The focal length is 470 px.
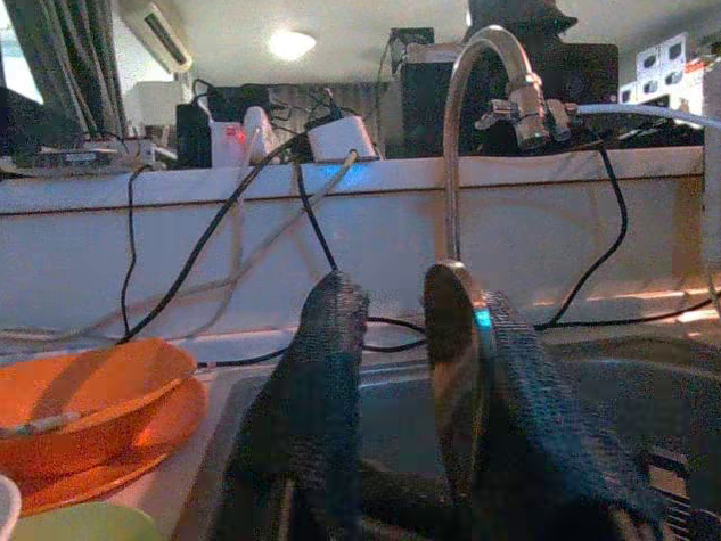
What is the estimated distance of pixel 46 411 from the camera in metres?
0.407

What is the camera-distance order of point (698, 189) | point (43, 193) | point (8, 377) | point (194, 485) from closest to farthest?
point (194, 485) < point (8, 377) < point (43, 193) < point (698, 189)

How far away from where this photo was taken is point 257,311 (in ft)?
1.876

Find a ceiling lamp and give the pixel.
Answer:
(292,43)

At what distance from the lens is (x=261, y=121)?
549 millimetres

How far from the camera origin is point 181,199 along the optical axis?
52.1cm

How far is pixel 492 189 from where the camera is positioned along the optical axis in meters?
0.582

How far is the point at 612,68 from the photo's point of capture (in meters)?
0.629

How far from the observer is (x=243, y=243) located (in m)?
0.552

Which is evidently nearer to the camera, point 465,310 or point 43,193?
point 465,310

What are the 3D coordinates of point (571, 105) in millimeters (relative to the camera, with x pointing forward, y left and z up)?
(353, -164, 129)

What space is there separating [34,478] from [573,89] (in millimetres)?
719

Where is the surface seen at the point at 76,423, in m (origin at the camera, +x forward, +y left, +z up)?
(0.300, 0.187, -0.101)

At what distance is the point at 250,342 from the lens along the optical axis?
564 millimetres

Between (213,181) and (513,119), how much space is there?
335 millimetres

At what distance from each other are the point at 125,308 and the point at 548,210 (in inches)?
21.06

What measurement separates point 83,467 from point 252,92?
44.8 cm

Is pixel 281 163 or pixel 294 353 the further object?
pixel 281 163
